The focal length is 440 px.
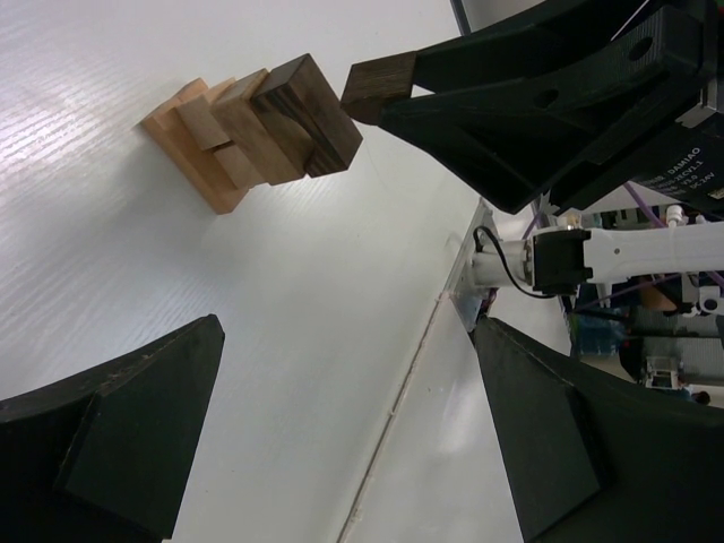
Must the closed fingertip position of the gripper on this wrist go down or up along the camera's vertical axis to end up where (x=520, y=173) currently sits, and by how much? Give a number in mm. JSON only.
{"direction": "up", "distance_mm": 63}

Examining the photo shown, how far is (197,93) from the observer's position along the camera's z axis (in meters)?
0.283

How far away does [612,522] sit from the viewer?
72 mm

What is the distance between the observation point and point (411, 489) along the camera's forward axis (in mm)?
479

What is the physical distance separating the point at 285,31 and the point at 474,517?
0.628 metres

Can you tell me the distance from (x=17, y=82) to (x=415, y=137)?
0.195 metres

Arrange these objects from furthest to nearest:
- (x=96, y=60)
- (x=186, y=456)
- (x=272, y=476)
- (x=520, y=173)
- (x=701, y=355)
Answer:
(x=701, y=355) → (x=272, y=476) → (x=96, y=60) → (x=520, y=173) → (x=186, y=456)

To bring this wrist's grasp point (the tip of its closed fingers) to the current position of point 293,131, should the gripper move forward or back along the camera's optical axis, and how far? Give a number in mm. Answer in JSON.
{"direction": "forward", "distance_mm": 99}

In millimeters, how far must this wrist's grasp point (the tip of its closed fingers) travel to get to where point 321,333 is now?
239

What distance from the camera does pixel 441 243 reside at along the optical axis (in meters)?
0.579

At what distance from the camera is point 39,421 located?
0.226 feet

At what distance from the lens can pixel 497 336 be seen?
0.427 feet

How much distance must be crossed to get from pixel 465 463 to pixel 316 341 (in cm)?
34.0

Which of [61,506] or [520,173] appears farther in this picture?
[520,173]

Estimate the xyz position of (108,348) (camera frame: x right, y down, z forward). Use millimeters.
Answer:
(-142, 42, 242)

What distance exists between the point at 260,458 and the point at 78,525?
0.262 m

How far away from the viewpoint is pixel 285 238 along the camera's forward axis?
0.355 meters

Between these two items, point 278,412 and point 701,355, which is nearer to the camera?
point 278,412

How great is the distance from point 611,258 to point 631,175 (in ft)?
1.240

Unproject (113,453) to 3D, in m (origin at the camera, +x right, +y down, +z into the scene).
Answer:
(-0.051, 0.036, 0.088)

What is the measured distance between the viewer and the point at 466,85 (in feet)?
0.730

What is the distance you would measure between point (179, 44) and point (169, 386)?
25.8cm

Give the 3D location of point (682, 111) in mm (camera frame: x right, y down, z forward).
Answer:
(103, -52, 143)

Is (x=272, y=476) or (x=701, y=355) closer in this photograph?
(x=272, y=476)

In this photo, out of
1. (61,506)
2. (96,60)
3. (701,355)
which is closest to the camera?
(61,506)

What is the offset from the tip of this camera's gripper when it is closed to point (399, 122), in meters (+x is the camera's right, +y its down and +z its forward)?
(0.022, -0.088, 0.058)

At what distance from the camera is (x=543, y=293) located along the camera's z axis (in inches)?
22.57
